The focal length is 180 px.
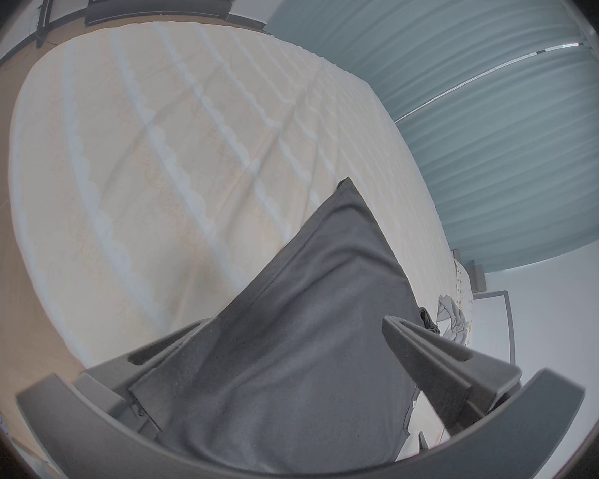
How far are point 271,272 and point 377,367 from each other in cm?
25.3

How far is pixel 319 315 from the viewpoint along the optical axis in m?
0.192

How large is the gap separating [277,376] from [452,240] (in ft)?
6.225

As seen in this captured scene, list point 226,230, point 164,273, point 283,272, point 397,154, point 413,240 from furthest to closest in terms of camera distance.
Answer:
point 397,154 > point 413,240 > point 283,272 > point 226,230 > point 164,273

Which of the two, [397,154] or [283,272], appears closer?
[283,272]

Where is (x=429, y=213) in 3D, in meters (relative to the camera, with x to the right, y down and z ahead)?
(0.680, -0.133, 0.794)

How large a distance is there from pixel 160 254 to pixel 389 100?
162.5cm

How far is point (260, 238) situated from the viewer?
0.176 metres

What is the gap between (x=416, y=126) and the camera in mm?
1046

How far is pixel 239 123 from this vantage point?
0.187 metres

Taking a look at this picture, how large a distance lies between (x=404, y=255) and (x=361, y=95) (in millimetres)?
693

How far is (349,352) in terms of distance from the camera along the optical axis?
0.211 metres

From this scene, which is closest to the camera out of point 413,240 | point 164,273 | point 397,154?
point 164,273

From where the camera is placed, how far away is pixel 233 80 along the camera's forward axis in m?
0.193

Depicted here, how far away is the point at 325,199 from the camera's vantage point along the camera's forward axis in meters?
0.251

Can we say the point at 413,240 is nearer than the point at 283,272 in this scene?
No

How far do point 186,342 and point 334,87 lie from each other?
2.124ft

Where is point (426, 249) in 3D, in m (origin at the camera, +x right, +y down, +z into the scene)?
(0.479, 0.039, 0.578)

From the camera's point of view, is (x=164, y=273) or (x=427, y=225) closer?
(x=164, y=273)

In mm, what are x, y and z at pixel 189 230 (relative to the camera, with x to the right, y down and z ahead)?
(-92, -7, 134)

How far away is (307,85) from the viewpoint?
0.319m

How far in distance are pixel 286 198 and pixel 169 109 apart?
168mm

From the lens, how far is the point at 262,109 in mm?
217
